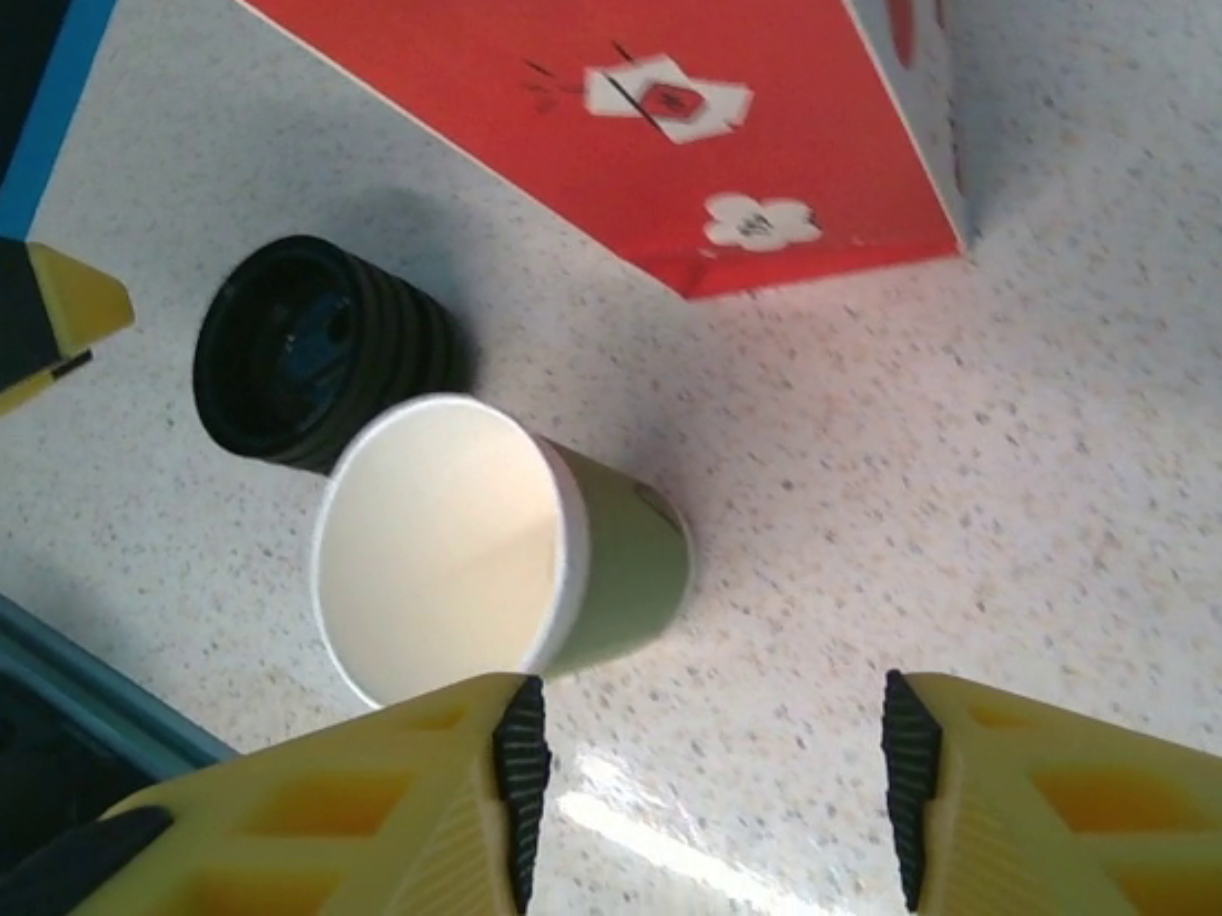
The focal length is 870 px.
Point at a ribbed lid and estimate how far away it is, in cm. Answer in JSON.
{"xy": [309, 351], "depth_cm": 35.6}
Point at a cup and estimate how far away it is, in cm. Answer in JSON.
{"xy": [486, 562], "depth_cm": 30.3}
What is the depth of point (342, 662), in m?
0.240
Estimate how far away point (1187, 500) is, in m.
0.258
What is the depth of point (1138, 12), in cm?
29.4
